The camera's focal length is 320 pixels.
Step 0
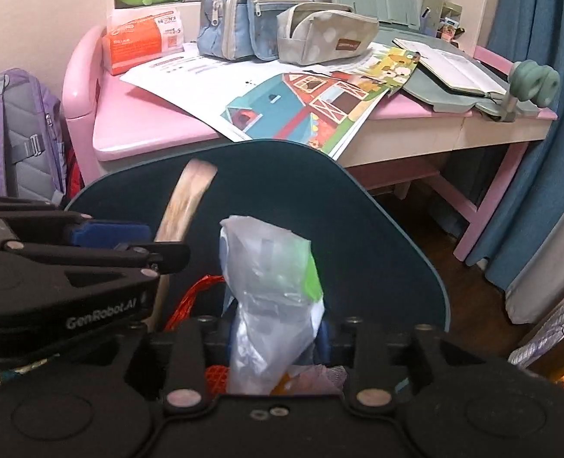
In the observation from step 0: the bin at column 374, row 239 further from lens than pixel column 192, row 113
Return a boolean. false
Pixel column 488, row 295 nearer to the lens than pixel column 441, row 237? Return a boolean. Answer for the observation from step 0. true
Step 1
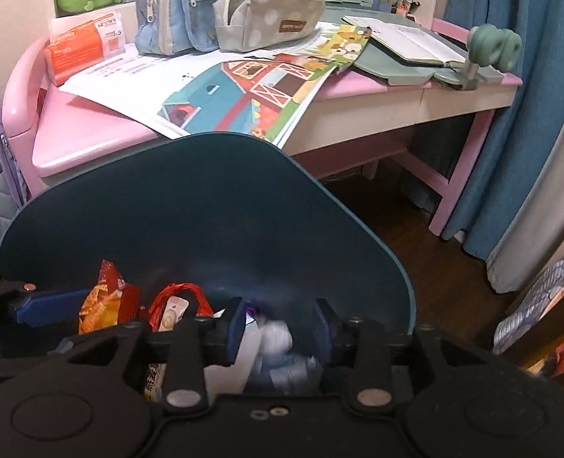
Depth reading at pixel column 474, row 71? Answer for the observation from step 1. 43.6 centimeters
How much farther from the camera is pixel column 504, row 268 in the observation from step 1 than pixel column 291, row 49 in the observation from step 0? 60.2 centimeters
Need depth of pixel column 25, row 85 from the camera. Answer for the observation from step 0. 49.4 centimeters
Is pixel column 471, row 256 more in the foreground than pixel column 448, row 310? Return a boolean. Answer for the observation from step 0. false
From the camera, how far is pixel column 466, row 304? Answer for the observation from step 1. 99.7 centimeters
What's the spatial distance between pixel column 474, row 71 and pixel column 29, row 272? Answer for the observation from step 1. 65.0 centimeters
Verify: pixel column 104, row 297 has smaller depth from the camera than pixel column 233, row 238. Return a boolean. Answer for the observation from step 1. true
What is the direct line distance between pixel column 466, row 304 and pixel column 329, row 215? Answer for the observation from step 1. 104.0 centimeters
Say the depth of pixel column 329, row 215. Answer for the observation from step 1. 21.6 centimeters
